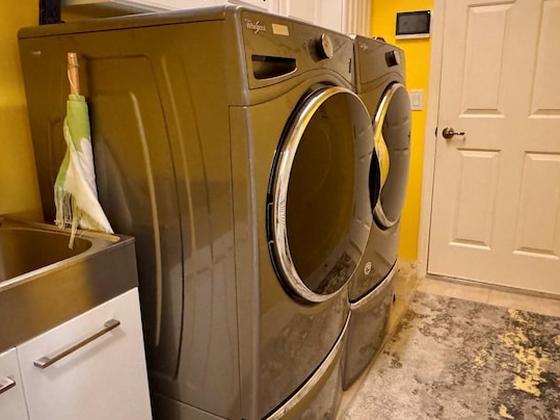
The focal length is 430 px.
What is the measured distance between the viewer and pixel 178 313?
1118 mm

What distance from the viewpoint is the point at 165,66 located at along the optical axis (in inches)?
37.4

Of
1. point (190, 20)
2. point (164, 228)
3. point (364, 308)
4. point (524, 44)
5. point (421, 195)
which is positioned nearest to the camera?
point (190, 20)

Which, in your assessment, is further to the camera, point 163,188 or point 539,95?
point 539,95

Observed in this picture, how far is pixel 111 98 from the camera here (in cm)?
106

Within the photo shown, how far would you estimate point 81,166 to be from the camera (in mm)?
1091

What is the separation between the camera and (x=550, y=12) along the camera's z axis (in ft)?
7.20

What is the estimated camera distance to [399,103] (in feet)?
5.94

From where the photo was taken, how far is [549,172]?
2366mm

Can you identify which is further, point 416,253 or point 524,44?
point 416,253

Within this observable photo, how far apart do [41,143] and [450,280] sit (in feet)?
7.92

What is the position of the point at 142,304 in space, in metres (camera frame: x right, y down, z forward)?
(-0.36, 0.25, 1.18)

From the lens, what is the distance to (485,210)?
2.58 m

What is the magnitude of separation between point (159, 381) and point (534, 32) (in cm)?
242

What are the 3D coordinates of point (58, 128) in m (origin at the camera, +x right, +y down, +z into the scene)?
(-0.59, -0.22, 1.18)

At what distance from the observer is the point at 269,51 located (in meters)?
0.93

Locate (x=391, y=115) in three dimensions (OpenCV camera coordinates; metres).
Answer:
(0.46, -0.39, 1.77)

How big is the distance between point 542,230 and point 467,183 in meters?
0.49

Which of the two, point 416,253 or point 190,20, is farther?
point 416,253

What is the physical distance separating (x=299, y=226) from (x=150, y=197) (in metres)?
0.38

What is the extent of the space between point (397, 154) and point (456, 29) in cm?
105

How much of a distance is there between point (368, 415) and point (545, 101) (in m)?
1.87

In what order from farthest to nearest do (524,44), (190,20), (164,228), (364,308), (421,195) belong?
(421,195) → (524,44) → (364,308) → (164,228) → (190,20)
